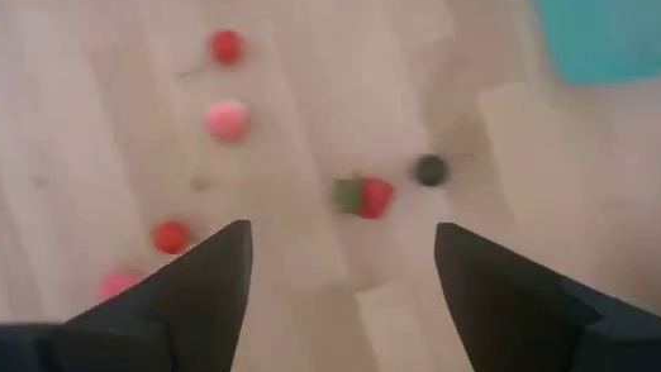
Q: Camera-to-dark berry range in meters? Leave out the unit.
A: 0.310
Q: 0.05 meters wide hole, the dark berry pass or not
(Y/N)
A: Y.
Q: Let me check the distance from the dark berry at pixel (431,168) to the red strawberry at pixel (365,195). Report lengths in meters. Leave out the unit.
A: 0.055
